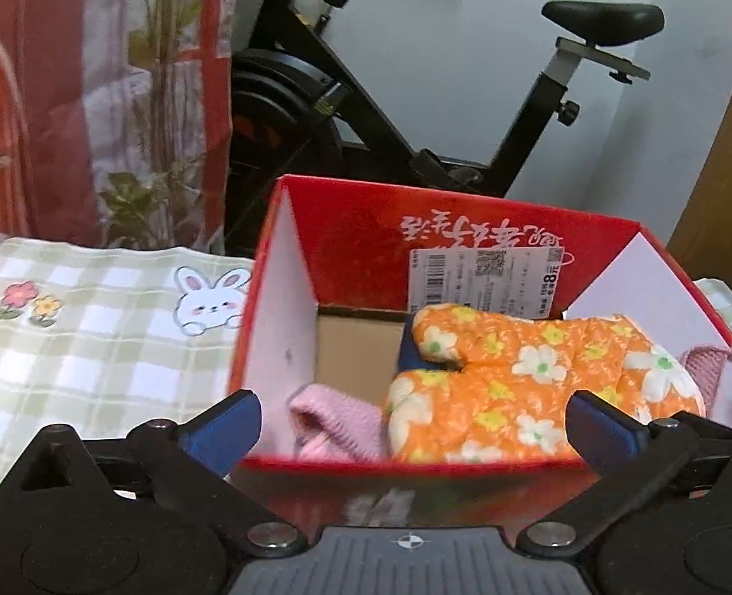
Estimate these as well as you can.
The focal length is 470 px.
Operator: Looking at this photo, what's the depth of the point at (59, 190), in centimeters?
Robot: ~49.9 cm
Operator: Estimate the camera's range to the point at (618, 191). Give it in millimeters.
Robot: ~1004 mm
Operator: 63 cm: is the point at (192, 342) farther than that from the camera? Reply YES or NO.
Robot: NO
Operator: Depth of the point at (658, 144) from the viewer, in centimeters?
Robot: ~83.1 cm
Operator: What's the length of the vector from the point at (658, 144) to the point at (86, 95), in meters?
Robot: ~1.044 m
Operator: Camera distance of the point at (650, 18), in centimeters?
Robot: ~62.1 cm
